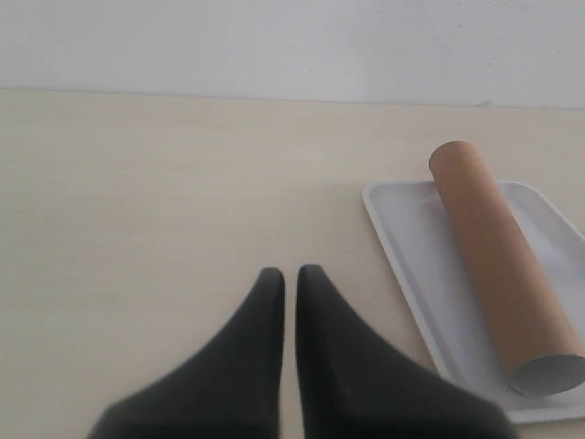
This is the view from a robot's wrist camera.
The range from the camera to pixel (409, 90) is 68.2 cm.
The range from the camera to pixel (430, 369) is 30.7 cm.
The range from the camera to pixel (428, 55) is 65.2 cm.
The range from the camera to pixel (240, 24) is 60.5 cm.
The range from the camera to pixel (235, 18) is 60.0 cm.
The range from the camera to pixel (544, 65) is 67.3 cm.
